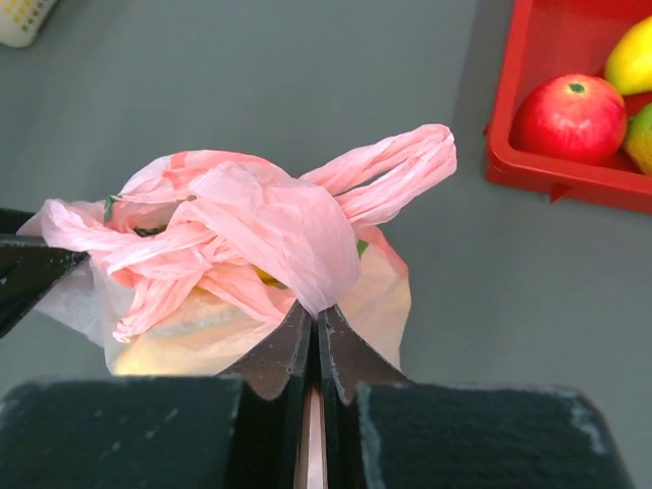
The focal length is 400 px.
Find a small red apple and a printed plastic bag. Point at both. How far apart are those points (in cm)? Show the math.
Small red apple: at (572, 119), depth ≈ 29.3 cm
Printed plastic bag: at (175, 294), depth ≈ 20.2 cm
Gap across the image ≈ 28.4 cm
Depth gap = 29.3 - 20.2 = 9.1 cm
Straight-line distance = sqrt(gap across the image^2 + depth gap^2) = sqrt(28.4^2 + 9.1^2) = 29.8 cm
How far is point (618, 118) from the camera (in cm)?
29.2
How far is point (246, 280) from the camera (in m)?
0.191
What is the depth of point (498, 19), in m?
0.400
